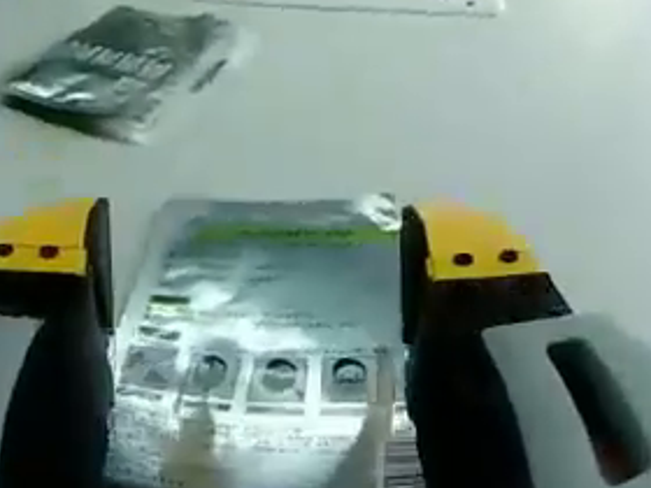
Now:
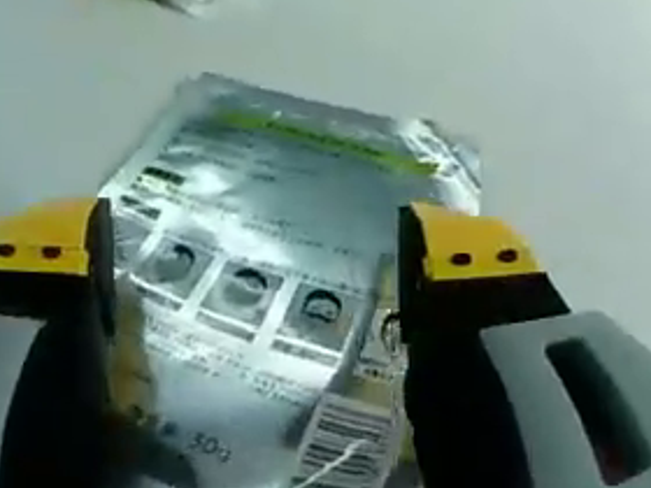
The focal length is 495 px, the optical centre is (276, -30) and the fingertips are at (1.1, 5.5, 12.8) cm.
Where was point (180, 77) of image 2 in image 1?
[150, 208]
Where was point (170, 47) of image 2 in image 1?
[127, 179]
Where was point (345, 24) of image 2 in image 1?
[281, 122]
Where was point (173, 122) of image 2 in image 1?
[159, 251]
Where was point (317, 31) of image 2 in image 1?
[258, 135]
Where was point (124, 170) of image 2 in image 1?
[131, 304]
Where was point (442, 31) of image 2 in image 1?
[371, 107]
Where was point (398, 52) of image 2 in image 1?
[337, 137]
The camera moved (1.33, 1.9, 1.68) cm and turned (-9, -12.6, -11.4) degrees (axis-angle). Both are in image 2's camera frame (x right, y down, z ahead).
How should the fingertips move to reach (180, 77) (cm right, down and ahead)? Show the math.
Same point in image 1: (150, 208)
Lens distortion: too large to triangulate
Depth ≈ 20.8 cm
Right of the camera ≈ -4.2 cm
Down from the camera ≈ 4.6 cm
From the fingertips = (right, down, depth) - fingertips = (-4.2, 4.6, 20.8) - (1.1, 5.5, 12.8) = (-5.3, -0.9, 8.0) cm
Between the fingers? no
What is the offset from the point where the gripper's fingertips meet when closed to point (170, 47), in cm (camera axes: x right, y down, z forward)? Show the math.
Same point in image 1: (127, 179)
Lens distortion: too large to triangulate
Depth ≈ 23.0 cm
Right of the camera ≈ -5.1 cm
Down from the camera ≈ 3.7 cm
From the fingertips = (right, down, depth) - fingertips = (-5.1, 3.7, 23.0) - (1.1, 5.5, 12.8) = (-6.2, -1.8, 10.2) cm
Between the fingers? no
